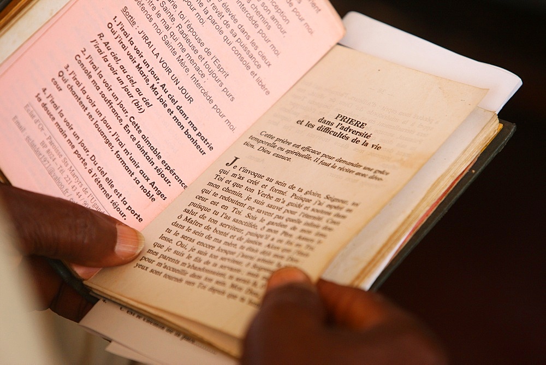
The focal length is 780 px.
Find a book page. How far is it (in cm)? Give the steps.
Pixel: (292, 188)
Edge pixels: (134, 303), (443, 79)
Apparent span = √((443 − 134)² + (303 − 79)²) = 382 px
True span ≈ 13.5 cm
Depth = focal length × true span / apparent span = 780 × 13.5 / 382 = 27.6 cm
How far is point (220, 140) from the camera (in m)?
0.302
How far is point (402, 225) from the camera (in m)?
0.260
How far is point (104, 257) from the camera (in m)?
0.267
